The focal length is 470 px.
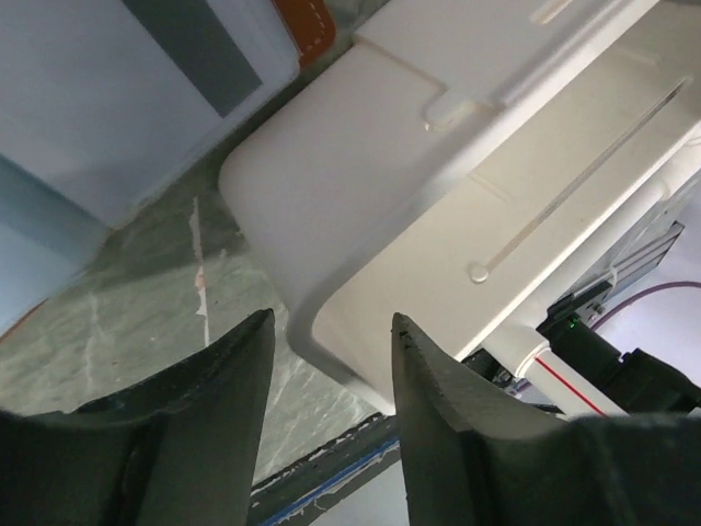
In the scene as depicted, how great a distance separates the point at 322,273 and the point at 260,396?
43 mm

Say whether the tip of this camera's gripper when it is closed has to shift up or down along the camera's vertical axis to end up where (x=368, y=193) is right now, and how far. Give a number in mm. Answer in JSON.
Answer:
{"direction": "up", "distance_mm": 35}

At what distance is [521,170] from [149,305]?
153 millimetres

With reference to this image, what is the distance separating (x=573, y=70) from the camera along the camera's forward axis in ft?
0.384

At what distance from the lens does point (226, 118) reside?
11.2 centimetres

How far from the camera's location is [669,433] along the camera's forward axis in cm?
3.3

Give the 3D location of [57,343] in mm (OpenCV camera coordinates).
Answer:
(-88, 24, 140)

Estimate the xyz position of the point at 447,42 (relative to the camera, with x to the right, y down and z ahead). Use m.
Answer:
(0.025, -0.058, 0.123)

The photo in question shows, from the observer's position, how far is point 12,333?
13.0 cm

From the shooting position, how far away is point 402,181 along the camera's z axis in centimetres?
11.0

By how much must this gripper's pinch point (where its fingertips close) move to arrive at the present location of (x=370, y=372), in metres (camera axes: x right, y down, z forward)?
(0.012, 0.016, 0.000)

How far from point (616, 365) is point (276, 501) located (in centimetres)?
33.7

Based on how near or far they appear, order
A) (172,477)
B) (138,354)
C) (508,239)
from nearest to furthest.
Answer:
(172,477) → (138,354) → (508,239)

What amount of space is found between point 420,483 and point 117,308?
4.22 inches

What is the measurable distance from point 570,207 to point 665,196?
22.0 cm

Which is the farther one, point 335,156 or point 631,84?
point 631,84

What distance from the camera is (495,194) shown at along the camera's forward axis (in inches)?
7.71

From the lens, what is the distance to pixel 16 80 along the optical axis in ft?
0.276

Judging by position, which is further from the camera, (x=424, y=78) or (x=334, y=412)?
(x=334, y=412)

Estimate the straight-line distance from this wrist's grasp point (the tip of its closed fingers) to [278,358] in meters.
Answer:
0.080

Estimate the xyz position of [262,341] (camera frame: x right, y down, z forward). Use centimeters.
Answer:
(-2.4, 2.2, 13.0)

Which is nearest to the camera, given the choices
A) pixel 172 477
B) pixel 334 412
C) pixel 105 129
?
pixel 172 477

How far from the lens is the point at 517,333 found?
0.329 m

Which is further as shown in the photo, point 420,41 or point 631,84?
point 631,84

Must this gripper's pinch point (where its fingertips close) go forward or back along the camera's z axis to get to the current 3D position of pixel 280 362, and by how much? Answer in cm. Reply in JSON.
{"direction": "forward", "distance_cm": 7.4}

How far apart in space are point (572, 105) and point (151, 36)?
174 millimetres

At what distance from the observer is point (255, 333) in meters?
0.121
